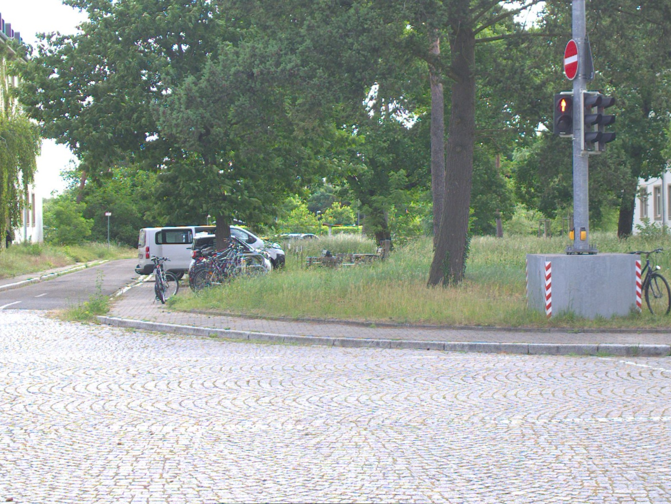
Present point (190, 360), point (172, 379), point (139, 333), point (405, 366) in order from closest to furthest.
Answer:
point (172, 379) < point (405, 366) < point (190, 360) < point (139, 333)

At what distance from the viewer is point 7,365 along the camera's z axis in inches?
657

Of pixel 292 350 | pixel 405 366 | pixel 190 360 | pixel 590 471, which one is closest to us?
pixel 590 471

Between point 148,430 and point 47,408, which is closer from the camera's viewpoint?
point 148,430

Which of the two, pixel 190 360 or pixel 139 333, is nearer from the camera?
pixel 190 360

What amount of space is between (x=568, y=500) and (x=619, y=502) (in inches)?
11.5

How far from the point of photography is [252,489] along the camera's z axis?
870 cm

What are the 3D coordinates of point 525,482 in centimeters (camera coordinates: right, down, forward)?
(117, 141, 892)

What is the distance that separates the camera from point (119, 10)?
3923 centimetres

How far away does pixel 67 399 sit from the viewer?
43.2ft

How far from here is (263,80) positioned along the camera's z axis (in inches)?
1009

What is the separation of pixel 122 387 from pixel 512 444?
495cm

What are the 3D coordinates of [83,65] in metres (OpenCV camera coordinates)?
(-7.23, -5.31, 41.12)

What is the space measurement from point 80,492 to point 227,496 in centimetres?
88

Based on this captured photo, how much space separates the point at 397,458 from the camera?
9.87 metres

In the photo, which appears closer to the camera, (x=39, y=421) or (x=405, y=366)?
(x=39, y=421)

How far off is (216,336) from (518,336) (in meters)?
4.89

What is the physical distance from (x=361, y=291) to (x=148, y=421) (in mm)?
16770

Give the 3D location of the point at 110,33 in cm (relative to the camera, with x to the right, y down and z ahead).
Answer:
(-605, -583, 3851)

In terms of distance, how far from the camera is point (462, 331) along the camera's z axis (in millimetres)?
21320

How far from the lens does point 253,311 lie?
25062mm

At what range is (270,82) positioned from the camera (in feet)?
80.7

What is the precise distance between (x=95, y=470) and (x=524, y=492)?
9.13ft
